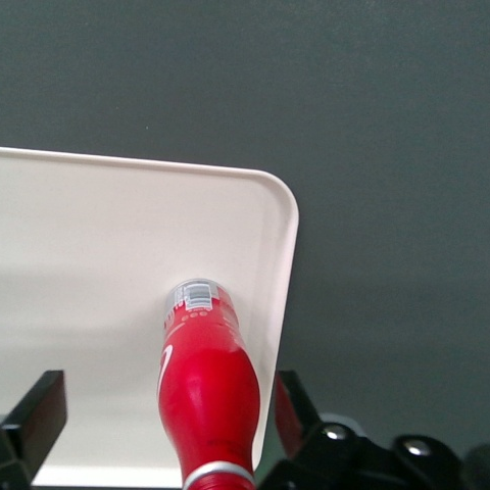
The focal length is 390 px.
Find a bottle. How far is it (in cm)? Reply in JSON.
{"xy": [209, 397], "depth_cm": 15.7}
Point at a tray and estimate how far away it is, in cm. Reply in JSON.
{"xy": [14, 264], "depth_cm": 28.6}
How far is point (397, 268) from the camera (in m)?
0.304
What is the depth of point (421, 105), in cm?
27.5
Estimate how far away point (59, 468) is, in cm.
32.9
